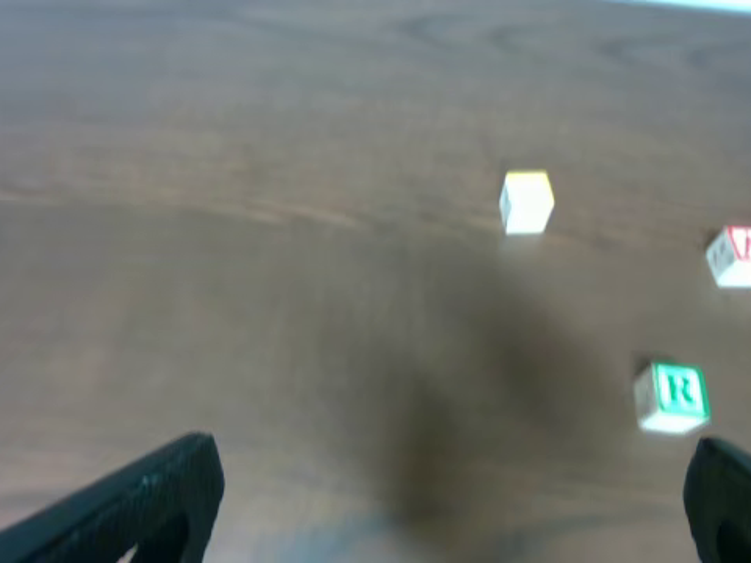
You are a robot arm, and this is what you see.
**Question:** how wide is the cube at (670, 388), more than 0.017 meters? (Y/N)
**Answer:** Y

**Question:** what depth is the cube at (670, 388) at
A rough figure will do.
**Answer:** about 0.29 meters

